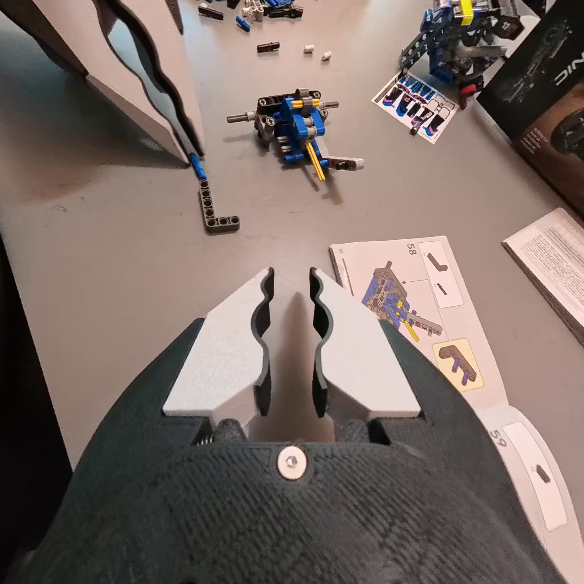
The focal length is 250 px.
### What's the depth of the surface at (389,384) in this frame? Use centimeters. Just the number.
6.9

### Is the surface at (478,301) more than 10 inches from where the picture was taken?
no

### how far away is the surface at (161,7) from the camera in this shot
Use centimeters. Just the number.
14.1

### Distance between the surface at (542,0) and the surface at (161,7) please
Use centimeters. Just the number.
97.9

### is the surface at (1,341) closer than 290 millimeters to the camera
yes

